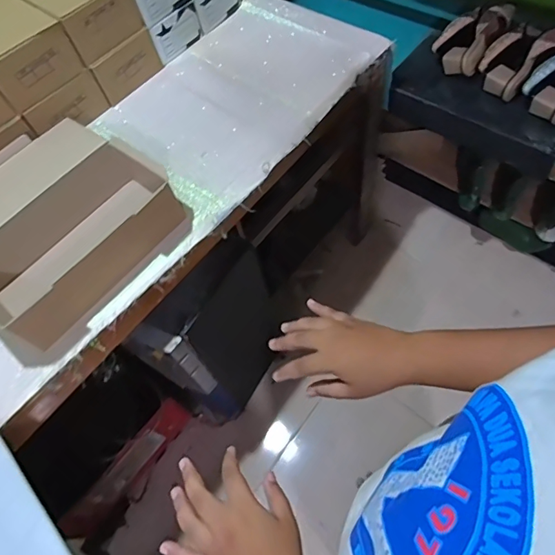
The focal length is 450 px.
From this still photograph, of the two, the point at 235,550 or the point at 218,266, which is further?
the point at 218,266

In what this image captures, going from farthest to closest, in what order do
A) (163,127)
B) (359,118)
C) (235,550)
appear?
(359,118), (163,127), (235,550)

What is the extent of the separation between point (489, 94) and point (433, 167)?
1.374 feet

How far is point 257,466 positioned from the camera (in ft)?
4.279

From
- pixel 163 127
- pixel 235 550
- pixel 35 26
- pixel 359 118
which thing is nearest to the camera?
pixel 235 550

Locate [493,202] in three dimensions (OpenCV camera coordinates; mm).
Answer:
(619, -223, 1255)

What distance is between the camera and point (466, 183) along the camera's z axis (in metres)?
1.212

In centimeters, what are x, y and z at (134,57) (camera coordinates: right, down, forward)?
(-27.8, -43.4, 82.3)

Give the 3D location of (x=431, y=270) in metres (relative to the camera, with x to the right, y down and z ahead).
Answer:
(0.518, -0.040, 1.515)

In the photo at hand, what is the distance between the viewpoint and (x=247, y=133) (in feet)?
2.605

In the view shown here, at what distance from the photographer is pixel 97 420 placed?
111.0 cm

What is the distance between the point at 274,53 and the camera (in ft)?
2.788

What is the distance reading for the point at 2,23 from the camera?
26.91 inches

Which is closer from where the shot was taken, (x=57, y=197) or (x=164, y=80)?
(x=57, y=197)

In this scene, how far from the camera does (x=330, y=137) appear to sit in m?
1.096

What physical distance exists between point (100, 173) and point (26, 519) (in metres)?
0.468

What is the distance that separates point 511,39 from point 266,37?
1.676ft

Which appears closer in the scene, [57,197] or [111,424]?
[57,197]

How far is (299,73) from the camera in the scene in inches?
32.28

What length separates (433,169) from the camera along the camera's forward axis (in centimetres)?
132.3

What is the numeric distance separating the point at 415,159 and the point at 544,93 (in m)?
0.506

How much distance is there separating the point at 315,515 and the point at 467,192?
35.82 inches

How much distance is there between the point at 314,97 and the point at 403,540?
0.722 metres
